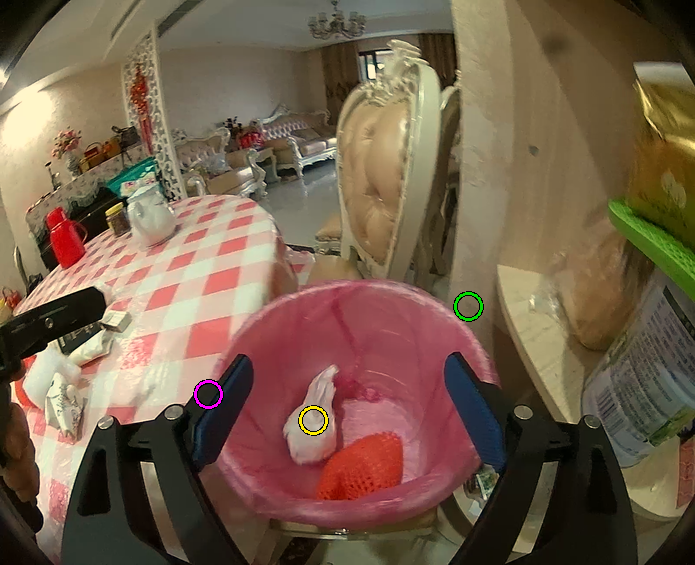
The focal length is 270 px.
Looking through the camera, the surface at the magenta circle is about 8.0 cm away.
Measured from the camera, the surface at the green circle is 36.1 cm away.
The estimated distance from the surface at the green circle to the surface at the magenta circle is 35.8 cm.
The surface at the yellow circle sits 26.3 cm from the camera.
